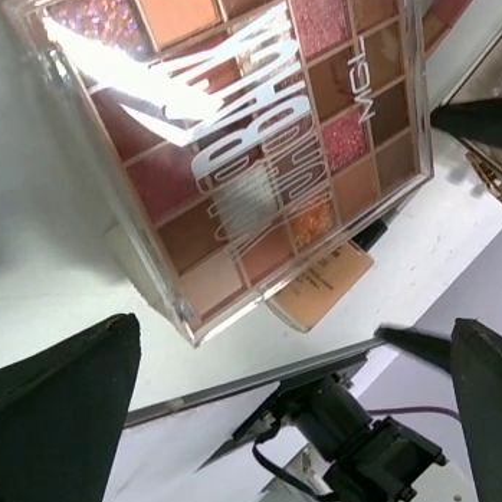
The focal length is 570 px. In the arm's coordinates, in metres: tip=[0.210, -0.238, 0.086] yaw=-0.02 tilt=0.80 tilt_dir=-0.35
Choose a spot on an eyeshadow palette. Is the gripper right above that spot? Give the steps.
Eyeshadow palette: pixel (235, 64)
Where the gripper would land: (206, 241)
Gap right in the image ~ 0.029 m
Gap up in the image ~ 0.037 m
Image right, in the arm's axes = (cos(yaw), sin(yaw)) = (cos(-0.02), sin(-0.02)) = (1.000, -0.020)
Image up, in the arm's axes = (-sin(yaw), cos(yaw)) = (0.020, 1.000)
Move = gap right * image right + gap up * image up = 0.029 * (1.000, -0.020) + 0.037 * (0.020, 1.000) = (0.030, 0.036) m
New position = tip + move = (0.210, -0.238) + (0.030, 0.036) = (0.240, -0.202) m
Distance to move = sqrt(0.030**2 + 0.036**2) = 0.047 m
Lined up (within 0.02 m)? 0.047 >= 0.02, so no
